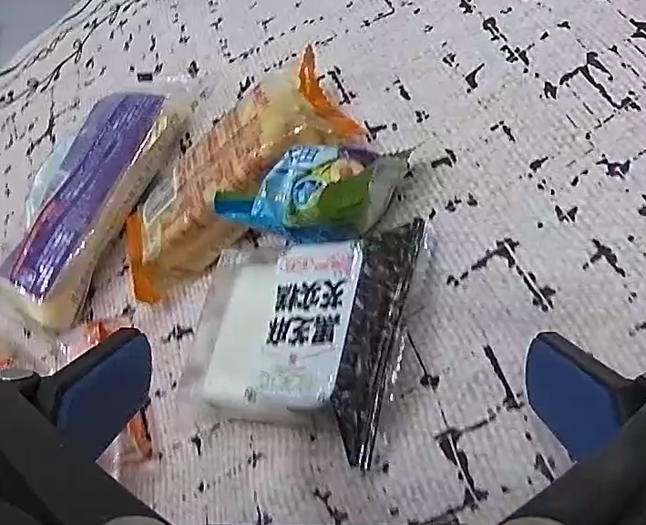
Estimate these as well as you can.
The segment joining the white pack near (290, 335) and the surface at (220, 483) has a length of 57 mm.
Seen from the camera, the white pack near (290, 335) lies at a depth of 187 mm.
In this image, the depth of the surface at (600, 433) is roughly 99 mm.
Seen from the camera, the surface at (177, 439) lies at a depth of 222 mm.
